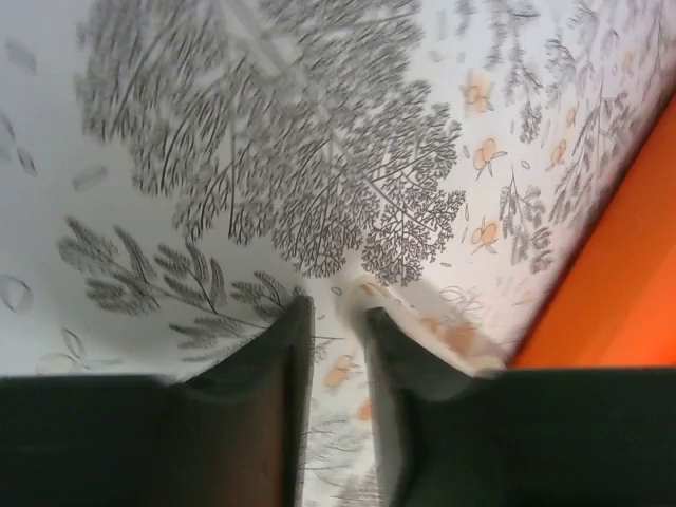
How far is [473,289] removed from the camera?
228 mm

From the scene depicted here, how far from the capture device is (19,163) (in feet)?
0.279

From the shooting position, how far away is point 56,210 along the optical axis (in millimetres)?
93

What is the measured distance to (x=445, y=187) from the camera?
0.575 ft

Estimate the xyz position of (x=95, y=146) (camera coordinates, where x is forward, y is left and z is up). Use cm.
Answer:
(9.2, 5.3, 2.4)

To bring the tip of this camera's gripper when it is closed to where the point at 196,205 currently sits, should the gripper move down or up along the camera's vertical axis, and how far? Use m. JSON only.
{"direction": "up", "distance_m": 0.032}

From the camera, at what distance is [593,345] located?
0.904 ft

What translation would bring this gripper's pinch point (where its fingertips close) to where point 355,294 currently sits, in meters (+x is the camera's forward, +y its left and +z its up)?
(0.019, -0.007, 0.003)

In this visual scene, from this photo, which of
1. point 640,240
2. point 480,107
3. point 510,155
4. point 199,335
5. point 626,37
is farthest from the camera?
point 640,240

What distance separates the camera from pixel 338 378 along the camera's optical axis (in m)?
0.184

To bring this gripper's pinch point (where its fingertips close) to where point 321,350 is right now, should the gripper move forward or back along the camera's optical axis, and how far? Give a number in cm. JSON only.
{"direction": "forward", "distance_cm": 2.0}

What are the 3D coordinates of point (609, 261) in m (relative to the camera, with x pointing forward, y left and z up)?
(0.277, -0.187, -0.005)

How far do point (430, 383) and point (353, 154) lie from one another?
8.6cm

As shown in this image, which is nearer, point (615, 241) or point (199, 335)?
point (199, 335)

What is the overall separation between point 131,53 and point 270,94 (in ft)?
0.116

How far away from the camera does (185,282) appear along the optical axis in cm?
11.9

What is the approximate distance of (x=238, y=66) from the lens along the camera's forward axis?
0.340 ft

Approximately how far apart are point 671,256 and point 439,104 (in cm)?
20.9

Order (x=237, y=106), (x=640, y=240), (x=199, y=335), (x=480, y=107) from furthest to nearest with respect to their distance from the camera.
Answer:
(x=640, y=240) > (x=480, y=107) > (x=199, y=335) > (x=237, y=106)

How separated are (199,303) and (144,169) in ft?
0.143

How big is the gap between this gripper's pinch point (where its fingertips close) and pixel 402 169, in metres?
0.056

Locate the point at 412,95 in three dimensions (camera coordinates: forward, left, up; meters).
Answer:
(0.143, -0.027, 0.055)

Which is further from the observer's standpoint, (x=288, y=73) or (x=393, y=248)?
(x=393, y=248)

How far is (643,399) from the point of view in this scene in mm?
32

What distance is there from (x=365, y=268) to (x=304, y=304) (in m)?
0.038

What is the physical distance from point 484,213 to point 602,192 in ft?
0.466

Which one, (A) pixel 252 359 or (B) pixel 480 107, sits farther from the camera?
(B) pixel 480 107
